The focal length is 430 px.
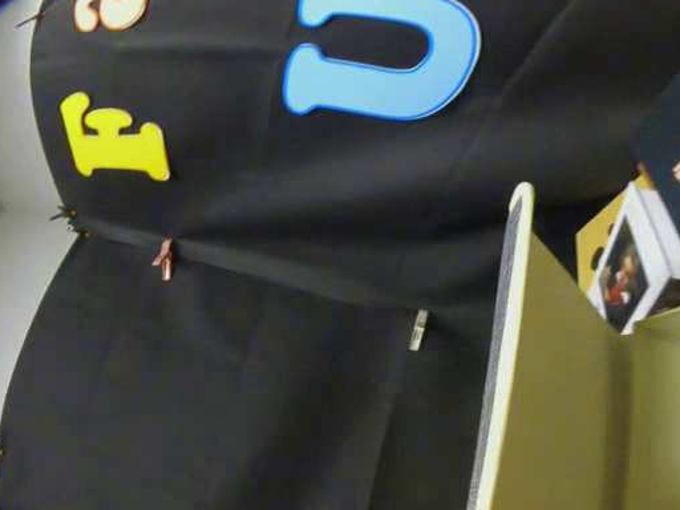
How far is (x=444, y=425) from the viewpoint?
0.89 m

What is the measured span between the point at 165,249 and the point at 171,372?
1.237 ft

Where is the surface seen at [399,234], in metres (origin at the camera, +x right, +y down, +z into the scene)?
(0.125, -0.052, 0.941)

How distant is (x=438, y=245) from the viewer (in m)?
0.94

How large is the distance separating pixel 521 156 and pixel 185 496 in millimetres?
1008

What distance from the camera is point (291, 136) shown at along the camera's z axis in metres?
0.83

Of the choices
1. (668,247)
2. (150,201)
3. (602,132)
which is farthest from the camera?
(150,201)

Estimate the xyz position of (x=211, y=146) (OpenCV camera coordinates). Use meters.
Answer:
(-0.284, -0.273, 0.884)

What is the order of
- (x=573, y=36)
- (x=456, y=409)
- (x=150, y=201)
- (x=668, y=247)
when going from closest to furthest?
(x=668, y=247) → (x=573, y=36) → (x=456, y=409) → (x=150, y=201)

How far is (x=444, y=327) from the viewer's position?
41.40 inches

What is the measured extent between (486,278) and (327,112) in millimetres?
547

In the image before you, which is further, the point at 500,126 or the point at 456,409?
the point at 456,409

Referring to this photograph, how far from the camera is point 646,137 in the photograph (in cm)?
42.9

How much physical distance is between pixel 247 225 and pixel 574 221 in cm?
72.4

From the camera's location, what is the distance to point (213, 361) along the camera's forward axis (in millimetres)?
960

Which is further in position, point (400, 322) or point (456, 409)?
point (400, 322)

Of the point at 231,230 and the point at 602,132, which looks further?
the point at 231,230

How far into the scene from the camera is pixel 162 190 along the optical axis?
3.332ft

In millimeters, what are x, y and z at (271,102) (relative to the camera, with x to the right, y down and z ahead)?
(-146, -330, 774)

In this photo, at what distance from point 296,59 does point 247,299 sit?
0.65 metres

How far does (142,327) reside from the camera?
1004 mm

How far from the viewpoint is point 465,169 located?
0.78m

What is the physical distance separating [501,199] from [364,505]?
0.77 meters
